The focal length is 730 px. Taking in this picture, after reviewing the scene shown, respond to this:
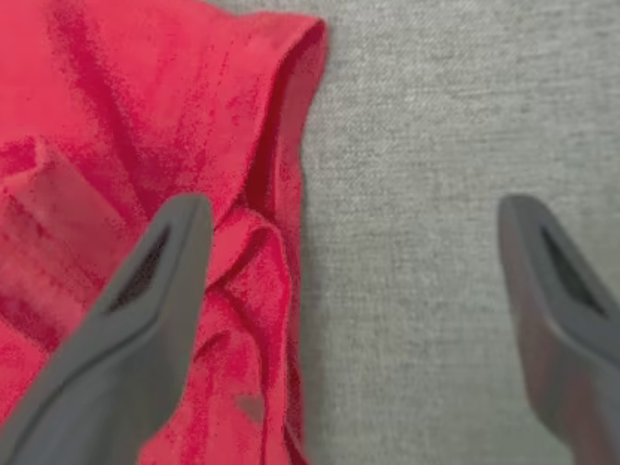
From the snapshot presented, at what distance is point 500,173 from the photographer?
15.9 cm

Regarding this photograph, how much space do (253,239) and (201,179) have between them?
0.062ft

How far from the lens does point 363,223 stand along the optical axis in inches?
6.58

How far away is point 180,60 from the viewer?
0.167 meters

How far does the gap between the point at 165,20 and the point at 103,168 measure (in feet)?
0.122

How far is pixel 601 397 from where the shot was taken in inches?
2.96

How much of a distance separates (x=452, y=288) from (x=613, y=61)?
0.061 m

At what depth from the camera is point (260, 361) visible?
0.165 metres

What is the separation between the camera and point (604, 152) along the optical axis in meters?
0.153

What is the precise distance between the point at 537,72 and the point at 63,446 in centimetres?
12.5

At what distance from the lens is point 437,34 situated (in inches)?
6.40

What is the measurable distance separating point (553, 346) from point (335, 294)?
0.293 ft

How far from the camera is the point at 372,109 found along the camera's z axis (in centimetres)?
16.6

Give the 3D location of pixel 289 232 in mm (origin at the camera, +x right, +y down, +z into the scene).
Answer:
(-5, 0, 168)

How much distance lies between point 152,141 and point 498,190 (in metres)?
0.081

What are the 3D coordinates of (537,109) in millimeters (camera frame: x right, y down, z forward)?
(50, -27, 156)

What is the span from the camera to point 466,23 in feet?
0.528

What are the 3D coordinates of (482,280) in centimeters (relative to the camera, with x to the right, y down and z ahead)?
(3.8, 1.0, 16.0)
